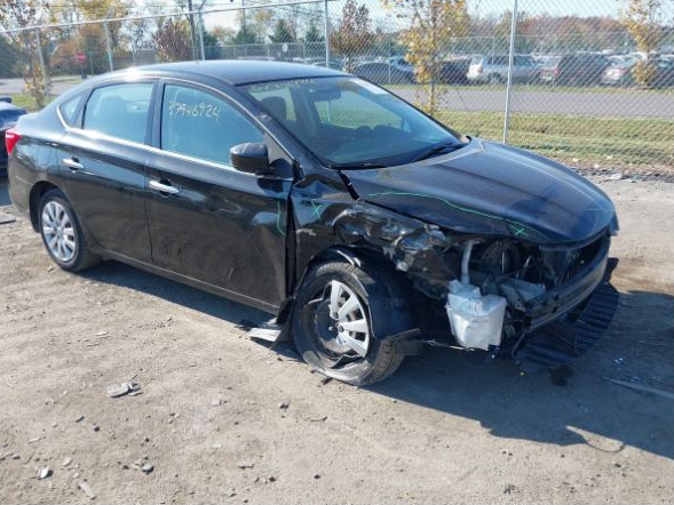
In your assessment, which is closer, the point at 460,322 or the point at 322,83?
the point at 460,322

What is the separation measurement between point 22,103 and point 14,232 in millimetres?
15151

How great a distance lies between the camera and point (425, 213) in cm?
343

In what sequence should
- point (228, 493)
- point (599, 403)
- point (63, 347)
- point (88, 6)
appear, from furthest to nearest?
point (88, 6)
point (63, 347)
point (599, 403)
point (228, 493)

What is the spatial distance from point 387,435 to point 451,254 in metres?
0.99

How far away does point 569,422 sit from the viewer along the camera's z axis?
135 inches

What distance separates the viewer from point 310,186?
3.78 meters

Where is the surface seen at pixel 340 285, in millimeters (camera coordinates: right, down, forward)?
(19, 184, 3693)

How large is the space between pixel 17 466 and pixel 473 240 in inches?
98.8

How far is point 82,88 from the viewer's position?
5337 mm

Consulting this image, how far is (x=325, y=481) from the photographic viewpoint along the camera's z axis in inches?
119

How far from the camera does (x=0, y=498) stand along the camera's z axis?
2.98 m

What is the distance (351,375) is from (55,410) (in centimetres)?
167

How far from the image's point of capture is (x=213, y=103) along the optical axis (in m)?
4.31

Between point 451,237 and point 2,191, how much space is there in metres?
7.86

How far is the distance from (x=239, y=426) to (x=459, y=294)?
1.35m

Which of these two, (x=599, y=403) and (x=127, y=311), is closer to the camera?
(x=599, y=403)

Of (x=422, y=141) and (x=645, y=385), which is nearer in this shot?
(x=645, y=385)

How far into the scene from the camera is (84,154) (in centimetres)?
503

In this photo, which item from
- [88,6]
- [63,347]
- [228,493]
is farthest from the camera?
[88,6]

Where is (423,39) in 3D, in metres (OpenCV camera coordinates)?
(1.37, -3.36, 10.30)

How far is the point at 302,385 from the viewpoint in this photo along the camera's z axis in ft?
12.6

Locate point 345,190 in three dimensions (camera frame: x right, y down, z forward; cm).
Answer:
(5, -35, 369)
